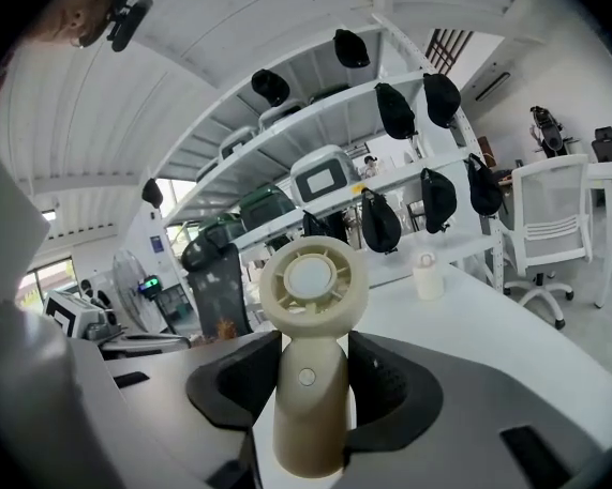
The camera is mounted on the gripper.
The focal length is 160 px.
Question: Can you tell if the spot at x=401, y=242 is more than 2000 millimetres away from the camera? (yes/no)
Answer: No

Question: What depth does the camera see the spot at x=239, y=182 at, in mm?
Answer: Roughly 1107 millimetres.

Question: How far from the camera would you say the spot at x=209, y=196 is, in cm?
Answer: Roughly 105.4 centimetres from the viewpoint.

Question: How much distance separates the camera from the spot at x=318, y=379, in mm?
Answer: Close to 70 millimetres.

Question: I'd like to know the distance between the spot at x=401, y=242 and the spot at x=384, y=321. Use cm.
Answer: About 81.2 centimetres.

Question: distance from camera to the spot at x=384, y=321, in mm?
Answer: I'd estimate 339 millimetres.

